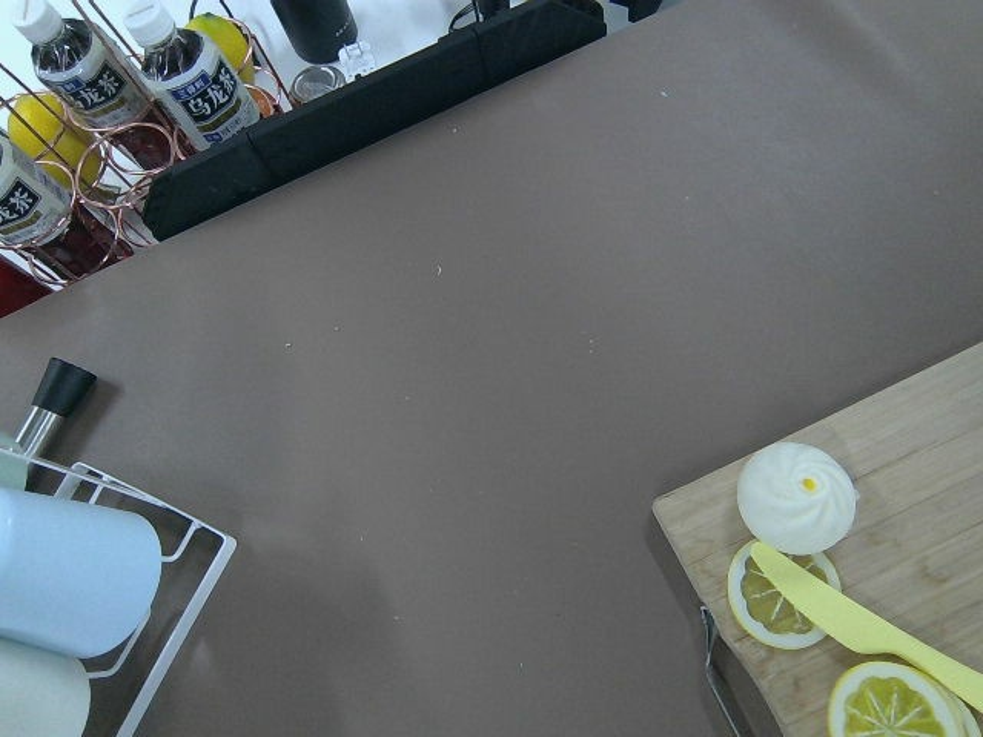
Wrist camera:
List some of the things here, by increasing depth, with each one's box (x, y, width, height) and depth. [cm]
light blue cup: [0, 488, 161, 171]; 33.5 cm
lemon slice: [828, 662, 140, 75]; 34.2 cm
yellow plastic knife: [751, 542, 232, 169]; 36.0 cm
white swirled meringue: [737, 442, 120, 112]; 36.3 cm
lemon slice: [728, 540, 114, 109]; 37.8 cm
wooden cutting board: [653, 344, 330, 393]; 40.0 cm
white wire rack: [0, 447, 237, 290]; 43.2 cm
yellow lemon: [8, 92, 93, 97]; 57.7 cm
copper wire basket: [0, 0, 295, 289]; 58.3 cm

